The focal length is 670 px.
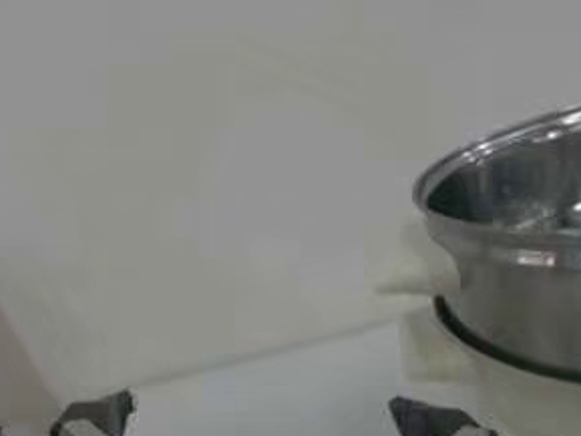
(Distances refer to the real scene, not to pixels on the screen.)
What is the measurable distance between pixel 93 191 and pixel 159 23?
0.197 metres

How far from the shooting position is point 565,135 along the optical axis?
508 mm

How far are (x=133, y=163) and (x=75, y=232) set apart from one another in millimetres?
106

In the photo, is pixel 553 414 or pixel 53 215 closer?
pixel 553 414

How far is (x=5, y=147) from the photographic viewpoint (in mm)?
723

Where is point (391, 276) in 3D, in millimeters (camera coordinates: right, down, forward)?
(56, 33, 378)

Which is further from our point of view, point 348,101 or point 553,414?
point 348,101

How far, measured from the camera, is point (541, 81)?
2.304ft

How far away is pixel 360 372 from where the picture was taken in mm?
670

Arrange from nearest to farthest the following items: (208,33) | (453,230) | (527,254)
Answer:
1. (527,254)
2. (453,230)
3. (208,33)

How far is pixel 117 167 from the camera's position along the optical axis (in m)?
0.726

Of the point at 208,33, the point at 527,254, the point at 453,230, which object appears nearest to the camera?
the point at 527,254

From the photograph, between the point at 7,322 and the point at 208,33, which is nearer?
the point at 208,33

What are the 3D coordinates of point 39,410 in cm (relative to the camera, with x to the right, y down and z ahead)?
(-31.0, 23.8, 78.3)

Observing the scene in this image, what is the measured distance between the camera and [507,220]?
0.501m

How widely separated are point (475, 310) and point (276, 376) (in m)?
0.388

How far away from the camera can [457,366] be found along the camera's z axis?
383 millimetres

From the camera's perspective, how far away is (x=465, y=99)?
70.8cm

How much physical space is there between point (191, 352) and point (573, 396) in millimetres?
517

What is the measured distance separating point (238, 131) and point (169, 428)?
32.2 cm

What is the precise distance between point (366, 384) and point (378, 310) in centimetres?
12.1

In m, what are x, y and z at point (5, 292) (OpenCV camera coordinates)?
(-0.338, 0.088, 0.754)

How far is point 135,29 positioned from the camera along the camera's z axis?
699 millimetres
